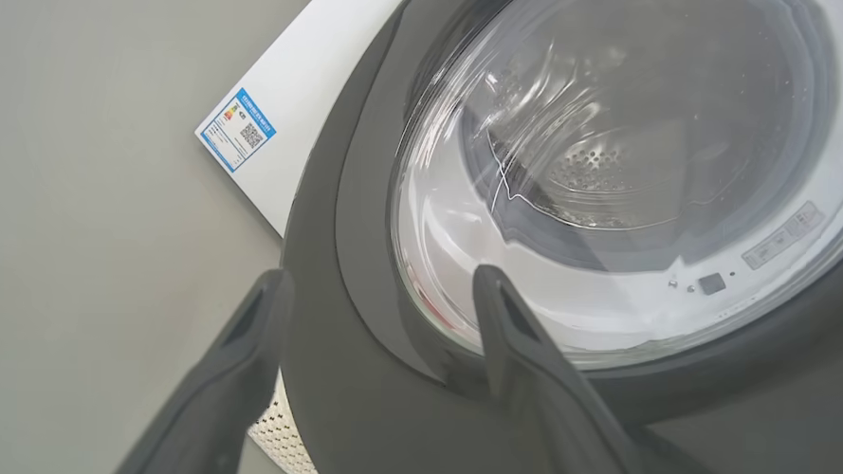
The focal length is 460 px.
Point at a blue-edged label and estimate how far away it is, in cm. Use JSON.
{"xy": [235, 134], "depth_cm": 64.7}
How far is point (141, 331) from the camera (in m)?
0.482
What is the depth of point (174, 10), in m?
0.691
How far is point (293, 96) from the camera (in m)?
0.595
